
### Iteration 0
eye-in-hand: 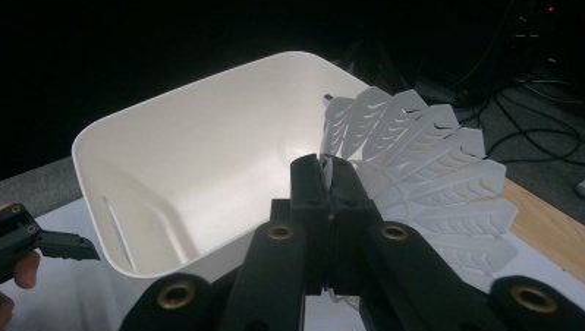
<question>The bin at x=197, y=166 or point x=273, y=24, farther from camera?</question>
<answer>point x=273, y=24</answer>
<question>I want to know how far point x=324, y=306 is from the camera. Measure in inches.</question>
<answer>12 inches</answer>

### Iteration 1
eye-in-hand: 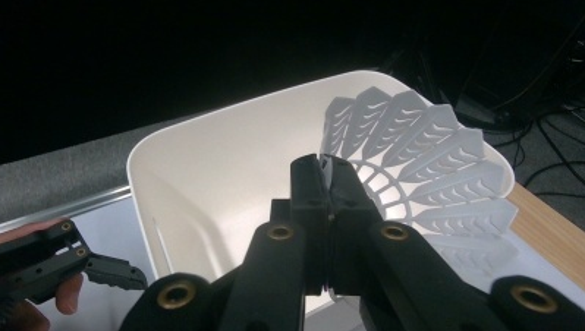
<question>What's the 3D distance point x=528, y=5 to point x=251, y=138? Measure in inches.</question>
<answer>51 inches</answer>
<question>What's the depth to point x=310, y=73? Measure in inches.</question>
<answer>57 inches</answer>

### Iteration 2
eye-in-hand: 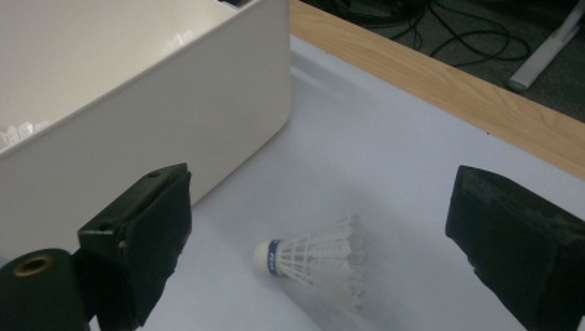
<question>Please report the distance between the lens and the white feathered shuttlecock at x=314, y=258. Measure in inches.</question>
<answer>8 inches</answer>
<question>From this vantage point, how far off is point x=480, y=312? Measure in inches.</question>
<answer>9 inches</answer>

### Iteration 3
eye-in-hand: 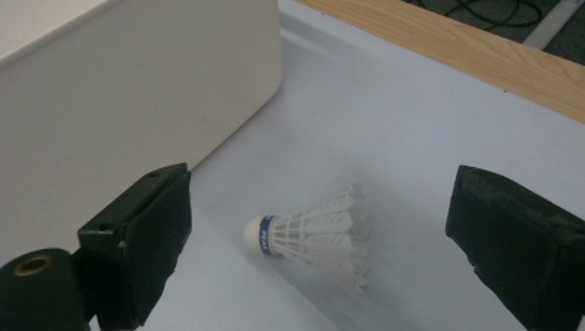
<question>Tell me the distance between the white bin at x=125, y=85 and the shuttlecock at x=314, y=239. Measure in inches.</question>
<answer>5 inches</answer>
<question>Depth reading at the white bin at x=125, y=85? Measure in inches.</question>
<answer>6 inches</answer>

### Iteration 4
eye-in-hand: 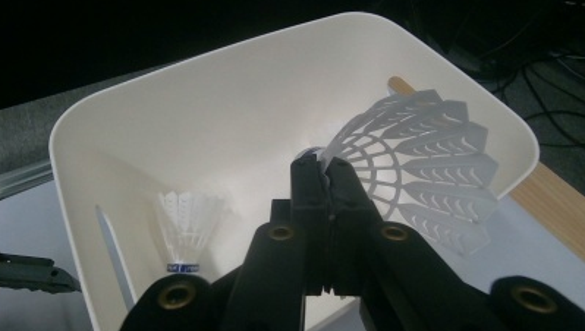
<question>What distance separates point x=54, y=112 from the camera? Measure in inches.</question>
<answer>48 inches</answer>

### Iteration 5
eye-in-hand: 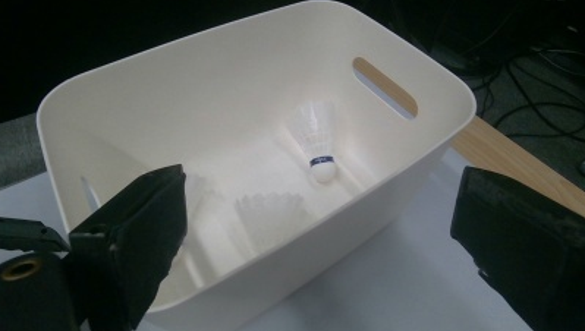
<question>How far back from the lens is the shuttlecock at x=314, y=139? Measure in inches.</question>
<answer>13 inches</answer>
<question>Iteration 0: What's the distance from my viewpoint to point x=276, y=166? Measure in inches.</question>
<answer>17 inches</answer>
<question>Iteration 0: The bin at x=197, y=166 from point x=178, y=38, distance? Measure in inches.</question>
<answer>38 inches</answer>
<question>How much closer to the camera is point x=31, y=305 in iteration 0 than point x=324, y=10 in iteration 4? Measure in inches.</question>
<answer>42 inches</answer>
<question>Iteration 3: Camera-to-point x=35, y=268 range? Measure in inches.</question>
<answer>2 inches</answer>
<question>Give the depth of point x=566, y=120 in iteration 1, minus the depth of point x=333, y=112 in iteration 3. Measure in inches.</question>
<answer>50 inches</answer>
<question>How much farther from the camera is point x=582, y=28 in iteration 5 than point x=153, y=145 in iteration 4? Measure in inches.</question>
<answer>54 inches</answer>
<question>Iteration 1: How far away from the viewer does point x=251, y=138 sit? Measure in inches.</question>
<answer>12 inches</answer>
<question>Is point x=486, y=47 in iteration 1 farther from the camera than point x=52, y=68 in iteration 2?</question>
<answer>yes</answer>
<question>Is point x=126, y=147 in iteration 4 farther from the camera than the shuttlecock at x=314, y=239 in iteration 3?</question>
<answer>yes</answer>
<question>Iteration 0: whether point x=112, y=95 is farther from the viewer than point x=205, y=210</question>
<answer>yes</answer>
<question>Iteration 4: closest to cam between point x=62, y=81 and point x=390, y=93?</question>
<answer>point x=390, y=93</answer>
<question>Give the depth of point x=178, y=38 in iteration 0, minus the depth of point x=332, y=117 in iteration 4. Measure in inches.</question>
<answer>32 inches</answer>
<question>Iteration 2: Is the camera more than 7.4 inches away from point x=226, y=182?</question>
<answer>yes</answer>
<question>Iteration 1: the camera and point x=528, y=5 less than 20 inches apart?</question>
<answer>no</answer>
